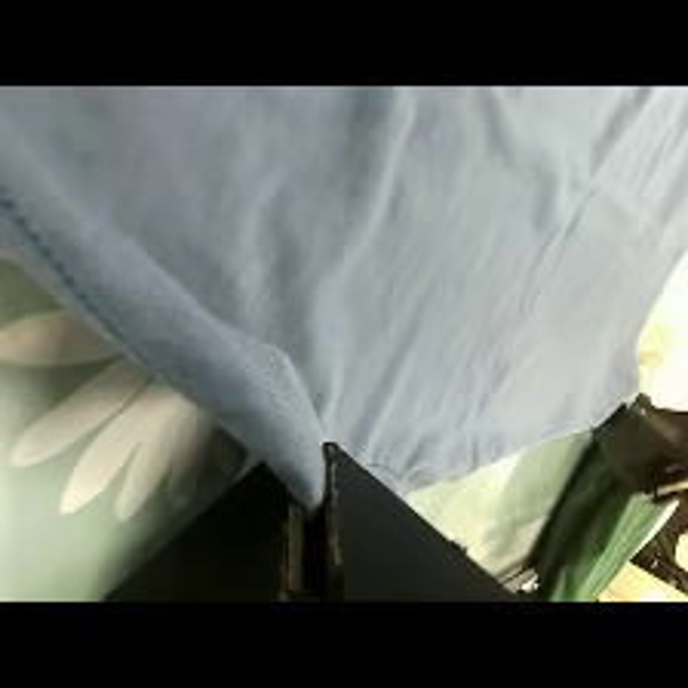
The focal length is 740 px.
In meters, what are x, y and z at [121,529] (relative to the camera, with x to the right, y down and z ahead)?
(-0.054, 0.047, 0.200)

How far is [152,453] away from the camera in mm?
196

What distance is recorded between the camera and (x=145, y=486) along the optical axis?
0.657 feet

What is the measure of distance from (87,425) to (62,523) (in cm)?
2.8

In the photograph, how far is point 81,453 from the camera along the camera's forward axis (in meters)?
0.176

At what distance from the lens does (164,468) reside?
203 mm

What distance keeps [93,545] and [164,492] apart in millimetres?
24

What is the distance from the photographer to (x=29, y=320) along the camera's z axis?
149 millimetres

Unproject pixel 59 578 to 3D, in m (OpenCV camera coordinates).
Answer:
(-0.067, 0.057, 0.189)

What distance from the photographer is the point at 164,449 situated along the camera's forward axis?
0.199m

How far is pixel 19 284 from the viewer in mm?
144

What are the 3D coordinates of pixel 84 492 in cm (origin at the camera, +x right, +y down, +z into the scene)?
(-5.9, 3.4, 18.3)

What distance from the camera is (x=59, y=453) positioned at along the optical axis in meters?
0.171

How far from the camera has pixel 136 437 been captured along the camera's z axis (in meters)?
0.189
